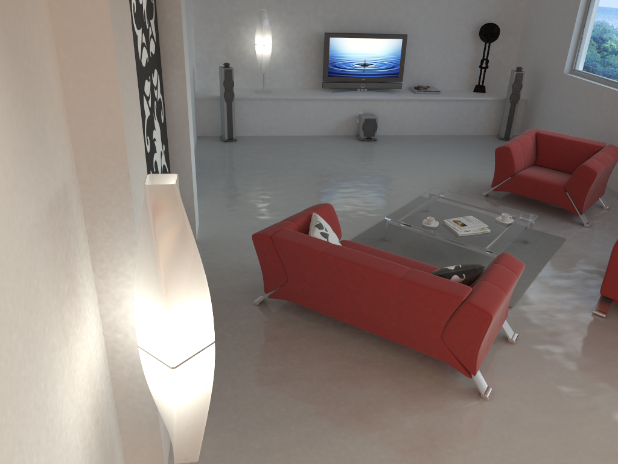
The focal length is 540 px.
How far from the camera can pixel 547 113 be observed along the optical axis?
333 inches

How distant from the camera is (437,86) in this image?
9386mm

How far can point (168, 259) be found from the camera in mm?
1952

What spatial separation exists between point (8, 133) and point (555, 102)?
8361 millimetres

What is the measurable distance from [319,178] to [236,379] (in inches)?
154

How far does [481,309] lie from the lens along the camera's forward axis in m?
3.15

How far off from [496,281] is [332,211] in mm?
1563

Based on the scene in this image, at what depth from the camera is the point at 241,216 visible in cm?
590

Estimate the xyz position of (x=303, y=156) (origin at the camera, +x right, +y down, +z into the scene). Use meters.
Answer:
(-0.08, -1.10, 7.85)

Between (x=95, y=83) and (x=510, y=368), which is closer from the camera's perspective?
(x=95, y=83)

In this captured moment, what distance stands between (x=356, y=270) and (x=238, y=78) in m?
6.22

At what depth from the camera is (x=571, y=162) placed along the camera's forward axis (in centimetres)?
642

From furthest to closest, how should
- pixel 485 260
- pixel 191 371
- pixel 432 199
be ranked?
pixel 432 199 > pixel 485 260 > pixel 191 371

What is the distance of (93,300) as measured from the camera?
89.9 inches

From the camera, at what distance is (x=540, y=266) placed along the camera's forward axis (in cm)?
510

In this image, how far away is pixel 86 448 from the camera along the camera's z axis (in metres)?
2.12

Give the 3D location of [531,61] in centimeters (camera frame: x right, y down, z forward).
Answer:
(369, -281, 885)

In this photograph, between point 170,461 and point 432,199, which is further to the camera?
point 432,199

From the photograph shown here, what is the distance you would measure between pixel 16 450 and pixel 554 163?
6.50 m

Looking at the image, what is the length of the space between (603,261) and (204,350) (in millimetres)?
4502

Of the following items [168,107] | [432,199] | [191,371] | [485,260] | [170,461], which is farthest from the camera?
[432,199]

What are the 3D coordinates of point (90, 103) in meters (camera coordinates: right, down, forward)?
(-0.81, -0.48, 1.98)

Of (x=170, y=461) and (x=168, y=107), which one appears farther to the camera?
(x=168, y=107)
